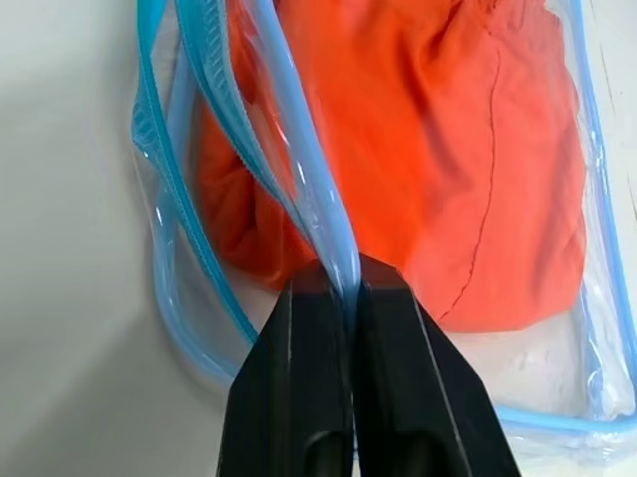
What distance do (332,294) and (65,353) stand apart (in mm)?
58

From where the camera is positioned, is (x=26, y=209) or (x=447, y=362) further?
(x=26, y=209)

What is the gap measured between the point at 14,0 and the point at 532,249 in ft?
0.550

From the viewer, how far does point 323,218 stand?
8.5 cm

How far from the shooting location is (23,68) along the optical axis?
0.112m

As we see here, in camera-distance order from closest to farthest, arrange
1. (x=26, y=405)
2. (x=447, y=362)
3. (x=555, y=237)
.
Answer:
(x=447, y=362)
(x=26, y=405)
(x=555, y=237)

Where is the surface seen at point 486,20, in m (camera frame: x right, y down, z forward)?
(0.066, -0.086, 0.191)

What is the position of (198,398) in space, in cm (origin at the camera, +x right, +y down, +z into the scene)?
(-2.6, 3.5, 10.8)

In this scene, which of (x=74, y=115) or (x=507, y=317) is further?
(x=507, y=317)

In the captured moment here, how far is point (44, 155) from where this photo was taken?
0.108 metres

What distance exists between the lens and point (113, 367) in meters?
0.101

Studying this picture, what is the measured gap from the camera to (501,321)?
15.8cm

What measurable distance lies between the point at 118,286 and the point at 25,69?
56mm

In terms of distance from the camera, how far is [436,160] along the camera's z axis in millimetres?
156

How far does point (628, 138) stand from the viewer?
0.328m

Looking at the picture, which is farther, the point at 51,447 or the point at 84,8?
the point at 84,8

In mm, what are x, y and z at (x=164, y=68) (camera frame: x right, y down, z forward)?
(-39, -44, 125)

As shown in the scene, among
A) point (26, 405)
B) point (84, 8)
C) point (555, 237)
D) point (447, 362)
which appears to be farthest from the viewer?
point (555, 237)

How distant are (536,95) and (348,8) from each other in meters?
0.088

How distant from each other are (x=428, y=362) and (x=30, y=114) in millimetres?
101

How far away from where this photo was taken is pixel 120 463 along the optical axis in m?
0.097

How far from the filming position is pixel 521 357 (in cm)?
17.2

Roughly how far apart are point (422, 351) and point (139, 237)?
0.238 ft
